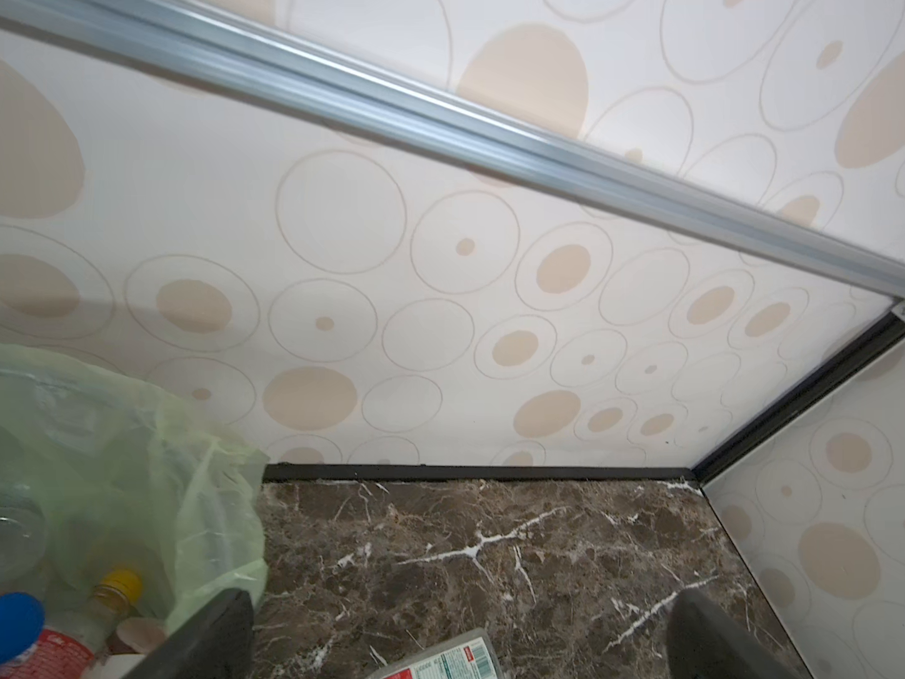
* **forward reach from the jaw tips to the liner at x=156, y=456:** 11 centimeters
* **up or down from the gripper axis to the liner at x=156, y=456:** down
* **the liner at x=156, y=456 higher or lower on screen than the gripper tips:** higher
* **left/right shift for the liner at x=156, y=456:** left: 15 centimeters
